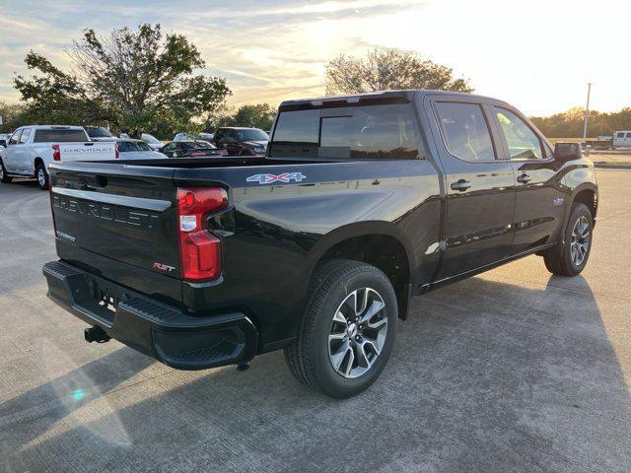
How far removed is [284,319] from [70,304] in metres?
1.39

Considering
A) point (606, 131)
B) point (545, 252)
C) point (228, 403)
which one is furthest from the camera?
point (606, 131)

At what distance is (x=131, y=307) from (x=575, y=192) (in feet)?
15.1

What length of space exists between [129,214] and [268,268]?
2.63ft

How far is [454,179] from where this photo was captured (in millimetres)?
3734

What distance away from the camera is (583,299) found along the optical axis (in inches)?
195

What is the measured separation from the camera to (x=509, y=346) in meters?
3.88

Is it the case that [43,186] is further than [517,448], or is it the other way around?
[43,186]

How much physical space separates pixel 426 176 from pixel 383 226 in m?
0.58

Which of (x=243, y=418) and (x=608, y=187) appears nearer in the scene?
(x=243, y=418)

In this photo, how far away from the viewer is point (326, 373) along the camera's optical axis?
9.69 ft

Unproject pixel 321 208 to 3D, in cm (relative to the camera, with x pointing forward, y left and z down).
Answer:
(283, -4, -16)

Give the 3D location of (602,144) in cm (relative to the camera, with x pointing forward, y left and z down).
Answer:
(5225, -2936, -942)

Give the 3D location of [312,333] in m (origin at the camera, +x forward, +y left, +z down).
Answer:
(2.86, 0.02, 0.54)

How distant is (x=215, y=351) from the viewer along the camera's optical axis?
256 centimetres

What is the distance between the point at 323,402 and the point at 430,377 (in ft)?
2.51

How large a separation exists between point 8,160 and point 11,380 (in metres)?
15.6

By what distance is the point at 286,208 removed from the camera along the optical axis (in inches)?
105

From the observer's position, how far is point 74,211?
3262mm

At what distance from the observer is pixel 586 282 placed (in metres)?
5.55

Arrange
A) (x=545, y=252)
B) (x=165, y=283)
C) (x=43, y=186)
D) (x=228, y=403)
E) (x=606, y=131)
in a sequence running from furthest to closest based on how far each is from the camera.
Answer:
(x=606, y=131), (x=43, y=186), (x=545, y=252), (x=228, y=403), (x=165, y=283)

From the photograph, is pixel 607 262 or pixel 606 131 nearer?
pixel 607 262

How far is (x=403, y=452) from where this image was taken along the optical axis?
2602 millimetres
